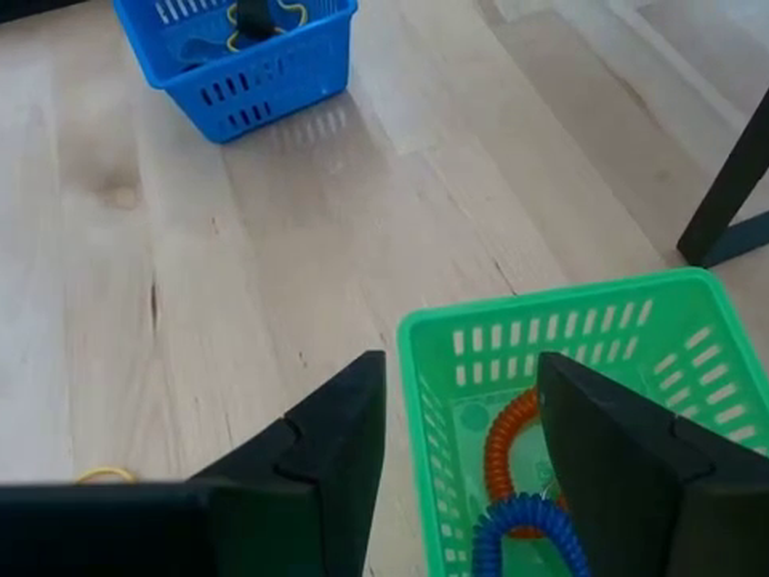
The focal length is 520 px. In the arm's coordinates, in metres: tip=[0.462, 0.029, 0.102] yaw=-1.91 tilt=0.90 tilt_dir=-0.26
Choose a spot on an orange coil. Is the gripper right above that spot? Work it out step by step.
Orange coil: pixel (510, 433)
Where the gripper would land: (473, 475)
Offset right in the image: about 0.016 m
Offset up in the image: about 0.014 m
Image right, in the arm's axes = (cos(yaw), sin(yaw)) = (cos(-1.91), sin(-1.91)) = (-0.333, -0.943)
Image up, in the arm's axes = (-sin(yaw), cos(yaw)) = (0.943, -0.333)
Move = offset right * image right + offset up * image up = 0.016 * (-0.333, -0.943) + 0.014 * (0.943, -0.333) = (0.008, -0.020) m
Target = tip + move = (0.462, 0.029) + (0.008, -0.020) = (0.470, 0.009) m
Distance to move = sqrt(0.008^2 + (-0.020)^2) = 0.022 m
Lined up (within 0.02 m)? 0.022 >= 0.02, so no
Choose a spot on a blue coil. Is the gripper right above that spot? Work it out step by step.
Blue coil: pixel (526, 510)
Where the gripper would land: (473, 475)
Offset right in the image: about 0.017 m
Offset up in the image: about -0.016 m
Image right, in the arm's axes = (cos(yaw), sin(yaw)) = (cos(-1.91), sin(-1.91)) = (-0.333, -0.943)
Image up, in the arm's axes = (-sin(yaw), cos(yaw)) = (0.943, -0.333)
Move = offset right * image right + offset up * image up = 0.017 * (-0.333, -0.943) + (-0.016) * (0.943, -0.333) = (-0.021, -0.011) m
Target = tip + move = (0.462, 0.029) + (-0.021, -0.011) = (0.441, 0.018) m
Distance to move = sqrt((-0.021)^2 + (-0.011)^2) = 0.024 m
Lined up (within 0.02 m)? 0.024 >= 0.02, so no
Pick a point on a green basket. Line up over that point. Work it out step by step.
Green basket: pixel (582, 297)
Where the gripper would land: (473, 475)
Offset right in the image: about 0.041 m
Offset up in the image: about 0.048 m
Image right, in the arm's axes = (cos(yaw), sin(yaw)) = (cos(-1.91), sin(-1.91)) = (-0.333, -0.943)
Image up, in the arm's axes = (-sin(yaw), cos(yaw)) = (0.943, -0.333)
Move = offset right * image right + offset up * image up = 0.041 * (-0.333, -0.943) + 0.048 * (0.943, -0.333) = (0.032, -0.055) m
Target = tip + move = (0.462, 0.029) + (0.032, -0.055) = (0.494, -0.026) m
Distance to move = sqrt(0.032^2 + (-0.055)^2) = 0.064 m
Lined up already (within 0.02 m)? 0.064 >= 0.02, so no
